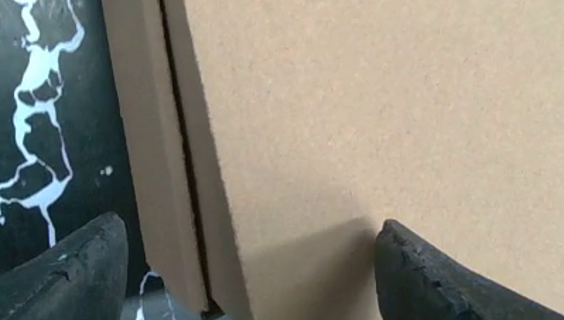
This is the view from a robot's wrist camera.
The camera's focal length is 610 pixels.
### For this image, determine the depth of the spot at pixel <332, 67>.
Maybe 0.152 m.

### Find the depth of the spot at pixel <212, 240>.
Its depth is about 0.153 m.

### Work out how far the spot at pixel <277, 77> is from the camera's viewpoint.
Roughly 0.147 m.

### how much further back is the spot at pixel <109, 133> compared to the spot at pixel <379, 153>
Around 0.073 m deeper.

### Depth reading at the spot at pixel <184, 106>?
It's roughly 0.153 m from the lens.

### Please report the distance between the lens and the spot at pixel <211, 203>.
Approximately 0.148 m.

